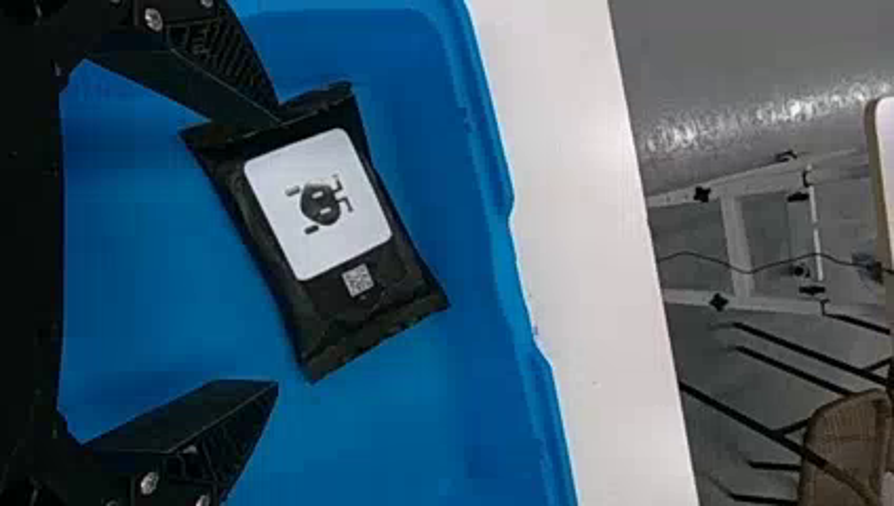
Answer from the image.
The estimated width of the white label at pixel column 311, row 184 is 5.7 centimetres.
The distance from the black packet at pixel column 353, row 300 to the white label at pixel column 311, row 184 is 6.6 centimetres.
